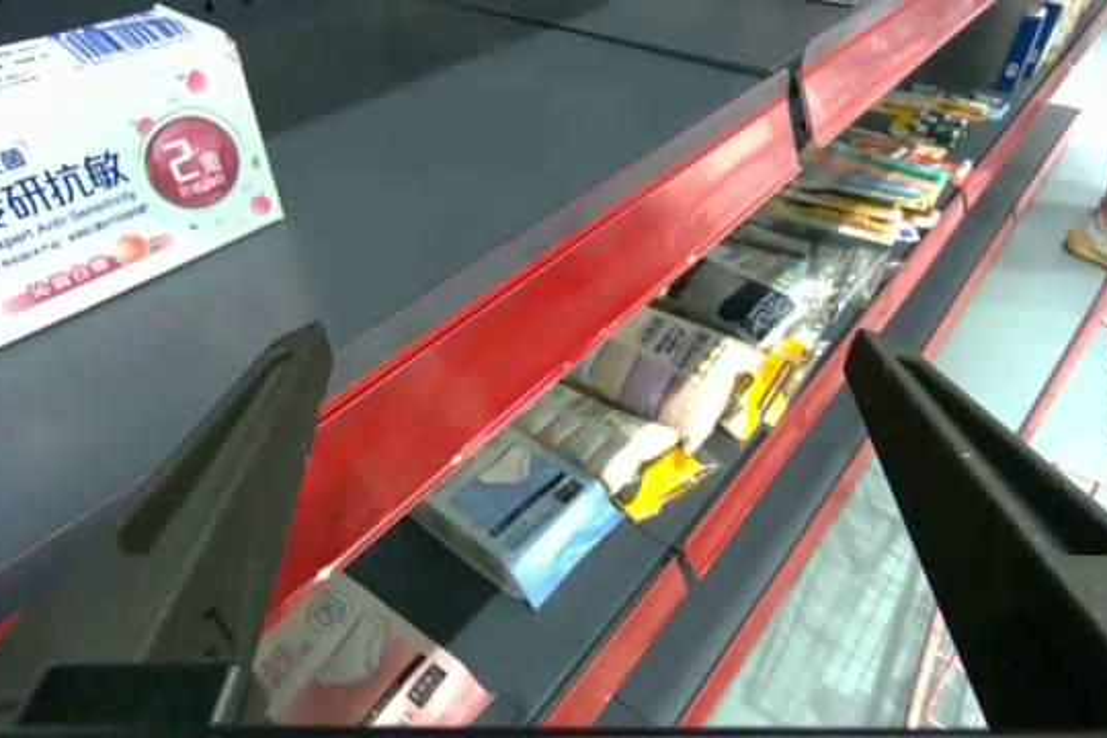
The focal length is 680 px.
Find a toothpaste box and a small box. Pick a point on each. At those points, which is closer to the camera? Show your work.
Toothpaste box: at (80, 167), depth ≈ 19.1 cm
Small box: at (523, 513), depth ≈ 59.4 cm
Comparison: 19.1 < 59.4
Closer to the camera: toothpaste box
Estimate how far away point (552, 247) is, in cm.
22.6
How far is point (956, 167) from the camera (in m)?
1.13
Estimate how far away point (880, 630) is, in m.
1.08
